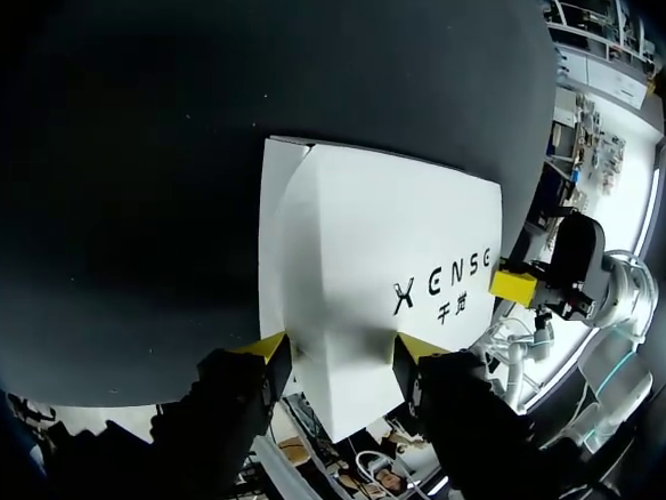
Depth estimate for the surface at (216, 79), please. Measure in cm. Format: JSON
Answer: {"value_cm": 7.4}
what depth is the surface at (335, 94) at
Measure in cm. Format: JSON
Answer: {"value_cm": 10.7}
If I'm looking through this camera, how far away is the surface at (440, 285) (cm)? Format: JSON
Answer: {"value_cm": 14.4}
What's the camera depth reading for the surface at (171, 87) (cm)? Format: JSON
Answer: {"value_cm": 6.5}
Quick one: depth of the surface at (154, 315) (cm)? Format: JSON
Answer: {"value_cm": 10.8}
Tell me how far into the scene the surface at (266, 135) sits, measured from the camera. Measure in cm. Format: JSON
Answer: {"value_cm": 10.1}
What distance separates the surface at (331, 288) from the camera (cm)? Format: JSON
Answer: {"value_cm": 9.4}
